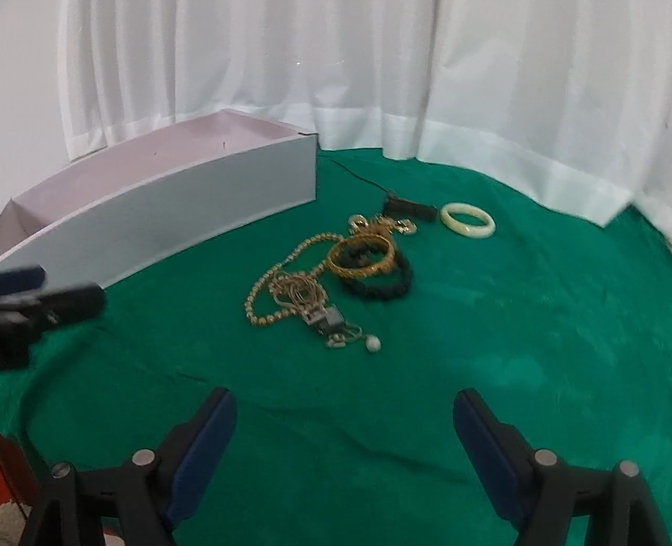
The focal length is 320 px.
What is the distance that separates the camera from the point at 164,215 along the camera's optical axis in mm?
289

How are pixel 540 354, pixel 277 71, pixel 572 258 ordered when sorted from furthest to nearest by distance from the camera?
pixel 277 71 → pixel 572 258 → pixel 540 354

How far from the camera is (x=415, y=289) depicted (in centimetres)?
28.1

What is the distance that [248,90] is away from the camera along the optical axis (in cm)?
58.3

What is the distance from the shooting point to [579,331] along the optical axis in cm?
23.9

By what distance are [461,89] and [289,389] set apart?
1.735 ft

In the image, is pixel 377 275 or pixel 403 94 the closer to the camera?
pixel 377 275

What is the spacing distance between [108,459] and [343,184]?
428 mm

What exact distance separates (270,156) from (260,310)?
0.176m

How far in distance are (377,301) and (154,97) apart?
0.697m

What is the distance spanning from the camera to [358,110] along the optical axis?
56.3 centimetres

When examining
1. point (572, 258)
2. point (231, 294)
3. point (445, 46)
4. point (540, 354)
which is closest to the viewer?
point (540, 354)

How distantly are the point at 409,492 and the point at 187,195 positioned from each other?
316mm

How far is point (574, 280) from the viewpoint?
0.297 metres

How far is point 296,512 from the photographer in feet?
0.449

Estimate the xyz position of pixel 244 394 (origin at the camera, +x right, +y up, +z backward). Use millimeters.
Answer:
(-61, -79, -195)

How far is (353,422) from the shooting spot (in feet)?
0.598

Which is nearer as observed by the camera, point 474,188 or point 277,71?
point 474,188

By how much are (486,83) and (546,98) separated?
0.106 m

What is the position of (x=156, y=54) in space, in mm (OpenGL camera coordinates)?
(-399, 498, -512)

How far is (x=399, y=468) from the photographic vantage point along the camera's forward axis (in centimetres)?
15.8

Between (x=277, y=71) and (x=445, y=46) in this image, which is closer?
(x=445, y=46)

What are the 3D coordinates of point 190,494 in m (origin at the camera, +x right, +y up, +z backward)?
(-0.038, -0.055, -0.061)
